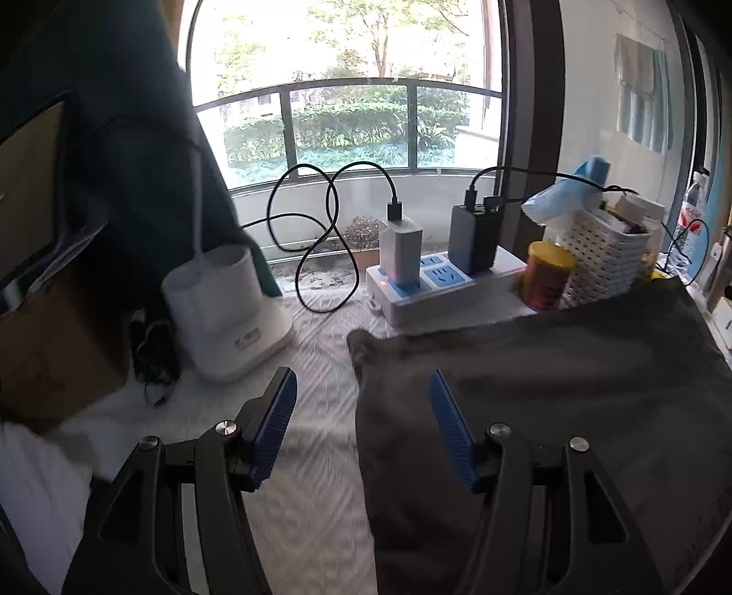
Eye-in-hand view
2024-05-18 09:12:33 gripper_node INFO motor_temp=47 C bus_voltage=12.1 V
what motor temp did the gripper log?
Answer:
47 C
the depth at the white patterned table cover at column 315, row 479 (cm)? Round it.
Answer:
15 cm
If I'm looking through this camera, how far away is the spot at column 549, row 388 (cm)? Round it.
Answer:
18 cm
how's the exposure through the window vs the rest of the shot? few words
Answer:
window bright, room much darker
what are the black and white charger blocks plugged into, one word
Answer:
powerstrip
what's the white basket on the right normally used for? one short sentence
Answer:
It's for holding and organizing small items.
